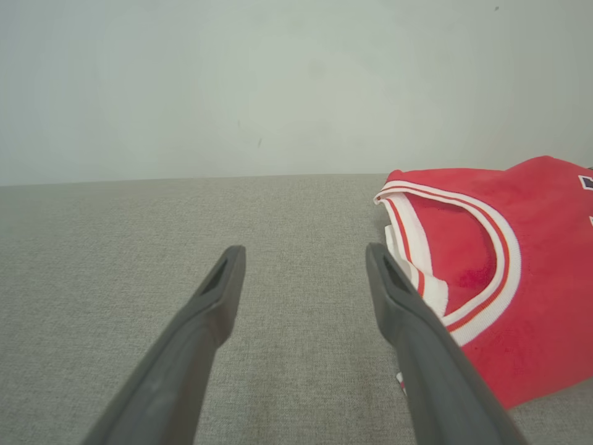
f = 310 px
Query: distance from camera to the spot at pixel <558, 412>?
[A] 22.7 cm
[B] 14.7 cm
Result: [B] 14.7 cm
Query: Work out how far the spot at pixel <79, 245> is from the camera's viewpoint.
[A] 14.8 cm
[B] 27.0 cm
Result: [B] 27.0 cm
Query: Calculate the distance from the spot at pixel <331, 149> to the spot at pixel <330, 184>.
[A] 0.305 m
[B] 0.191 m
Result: [B] 0.191 m
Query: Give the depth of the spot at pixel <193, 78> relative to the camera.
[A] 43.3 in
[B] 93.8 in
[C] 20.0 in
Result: [C] 20.0 in
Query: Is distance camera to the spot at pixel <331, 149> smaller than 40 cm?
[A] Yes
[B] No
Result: [B] No
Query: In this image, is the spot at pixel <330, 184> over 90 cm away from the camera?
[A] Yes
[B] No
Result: [B] No
